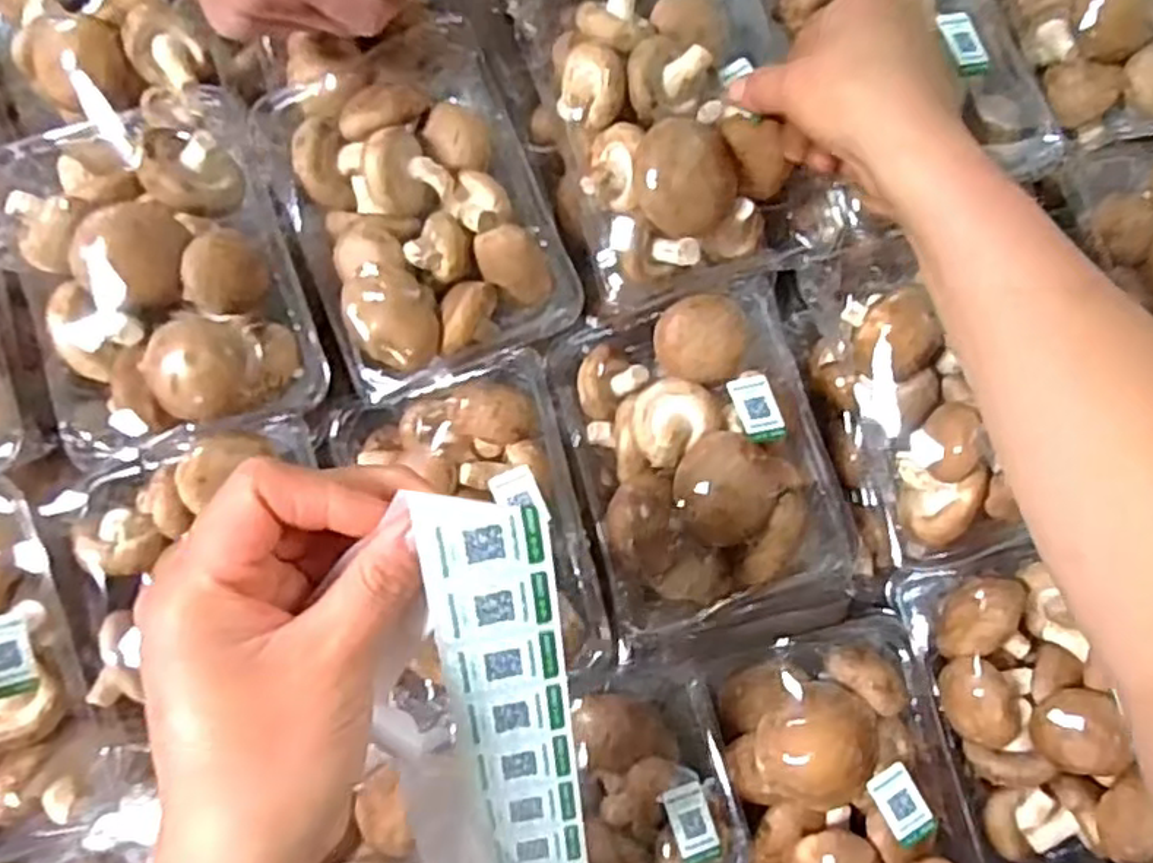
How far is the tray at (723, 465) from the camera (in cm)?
45.5
